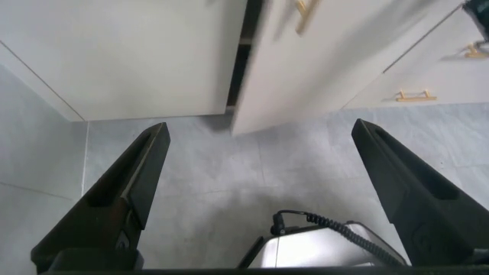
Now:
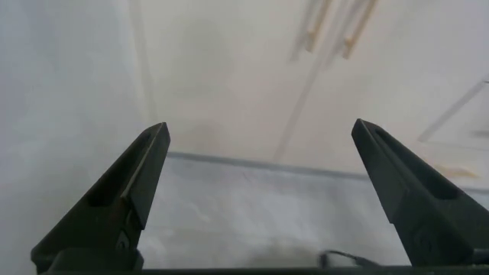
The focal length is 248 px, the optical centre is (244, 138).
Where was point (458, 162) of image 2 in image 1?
[423, 87]
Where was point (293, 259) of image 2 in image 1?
[254, 206]
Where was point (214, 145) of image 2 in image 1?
[147, 107]
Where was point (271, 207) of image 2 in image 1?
[228, 158]
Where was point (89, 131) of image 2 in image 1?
out of view
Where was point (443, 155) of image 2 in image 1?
[409, 83]
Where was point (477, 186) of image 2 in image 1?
[439, 103]
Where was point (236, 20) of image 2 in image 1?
out of view
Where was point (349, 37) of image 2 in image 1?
out of view
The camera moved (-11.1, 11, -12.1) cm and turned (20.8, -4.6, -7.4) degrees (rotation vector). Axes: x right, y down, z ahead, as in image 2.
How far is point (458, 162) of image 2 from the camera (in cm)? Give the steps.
Match in image 1: (423, 87)
Lens distortion: small
Corrected for the turn = (423, 87) rotated by (-20.8, 4.6, 7.4) degrees = (457, 204)
Shift in y = 204 − 162 = 42 px
Pixels from centre = 204 − 138 = 66 px
Depth = (focal length × move down − pixels from centre × move ahead) ÷ shift = (248 × 11 − 66 × (-12.1)) ÷ 42 = (2728 − (-798.6)) ÷ 42 = 3526.6 ÷ 42 = 84.0 cm
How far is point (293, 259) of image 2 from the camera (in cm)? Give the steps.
Match in image 1: (254, 206)
Lens distortion: small
Corrected for the turn = (254, 206) rotated by (-20.8, 4.6, 7.4) degrees = (261, 322)
Shift in y = 322 − 259 = 63 px
Pixels from centre = 322 − 138 = 184 px
Depth = (focal length × move down − pixels from centre × move ahead) ÷ shift = (248 × 11 − 184 × (-12.1)) ÷ 63 = (2728 − (-2226.4)) ÷ 63 = 4954.4 ÷ 63 = 78.6 cm
